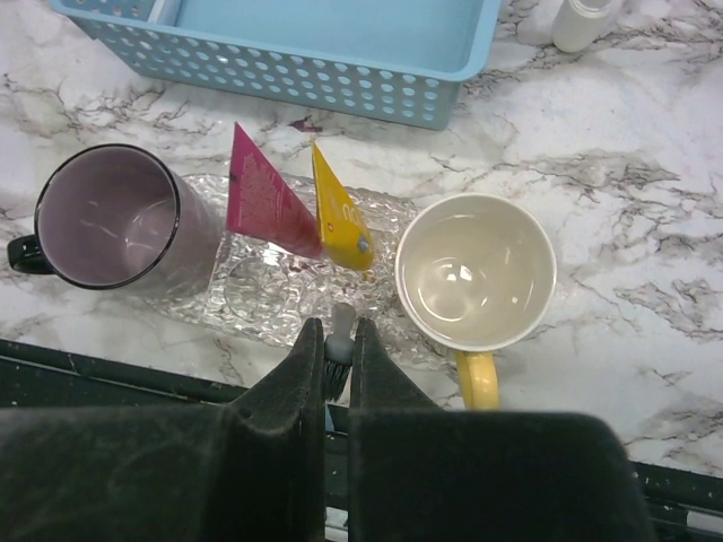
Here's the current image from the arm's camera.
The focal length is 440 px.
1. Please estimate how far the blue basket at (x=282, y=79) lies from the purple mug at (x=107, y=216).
157 mm
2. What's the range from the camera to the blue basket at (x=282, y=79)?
315 mm
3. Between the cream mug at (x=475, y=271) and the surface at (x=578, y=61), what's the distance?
193 mm
